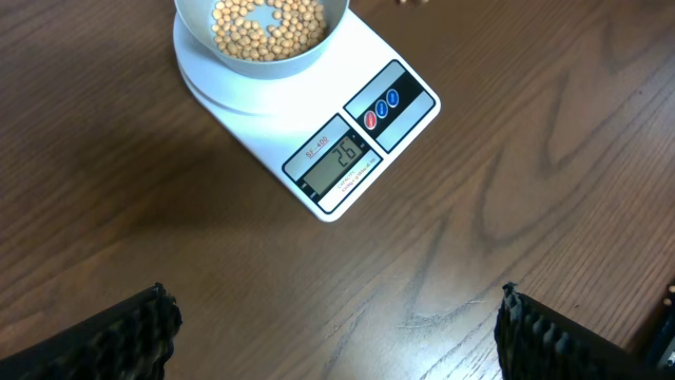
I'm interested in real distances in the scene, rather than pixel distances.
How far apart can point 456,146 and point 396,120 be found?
6.5 cm

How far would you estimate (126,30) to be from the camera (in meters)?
0.305

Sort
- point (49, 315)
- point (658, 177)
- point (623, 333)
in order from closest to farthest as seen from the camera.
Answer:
1. point (49, 315)
2. point (623, 333)
3. point (658, 177)

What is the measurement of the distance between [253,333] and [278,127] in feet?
0.541

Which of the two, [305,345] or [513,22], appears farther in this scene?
[513,22]

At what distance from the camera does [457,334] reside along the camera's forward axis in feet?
0.935

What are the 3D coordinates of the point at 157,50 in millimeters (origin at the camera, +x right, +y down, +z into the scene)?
(-163, -126, 305)

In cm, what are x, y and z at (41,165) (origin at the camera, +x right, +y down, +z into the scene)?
(-24.4, -2.1, 27.7)

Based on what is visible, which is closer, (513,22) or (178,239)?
(178,239)

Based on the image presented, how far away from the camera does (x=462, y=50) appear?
0.335 metres

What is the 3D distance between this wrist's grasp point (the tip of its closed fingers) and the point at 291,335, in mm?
198

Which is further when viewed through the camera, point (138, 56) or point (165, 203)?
point (138, 56)

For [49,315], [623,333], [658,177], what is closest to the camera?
[49,315]

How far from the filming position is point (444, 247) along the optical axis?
11.69 inches

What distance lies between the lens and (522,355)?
0.087 metres

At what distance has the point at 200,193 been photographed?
285mm

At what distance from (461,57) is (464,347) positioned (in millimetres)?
266

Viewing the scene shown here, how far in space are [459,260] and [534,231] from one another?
0.252ft

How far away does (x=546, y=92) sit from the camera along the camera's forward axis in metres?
0.335

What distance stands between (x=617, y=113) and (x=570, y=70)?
0.208 feet

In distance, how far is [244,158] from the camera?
294 mm

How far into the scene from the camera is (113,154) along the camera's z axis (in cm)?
28.4

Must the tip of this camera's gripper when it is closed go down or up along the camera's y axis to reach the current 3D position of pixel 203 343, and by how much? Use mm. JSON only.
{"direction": "down", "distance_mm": 85}

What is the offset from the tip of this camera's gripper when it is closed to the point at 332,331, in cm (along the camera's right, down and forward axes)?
(-0.5, 8.0, 18.1)

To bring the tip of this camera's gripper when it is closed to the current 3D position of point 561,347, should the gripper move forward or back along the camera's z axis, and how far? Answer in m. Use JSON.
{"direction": "back", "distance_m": 0.023}

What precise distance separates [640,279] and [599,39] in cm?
24.2

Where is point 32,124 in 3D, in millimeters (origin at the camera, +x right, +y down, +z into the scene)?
(-256, -55, 282)
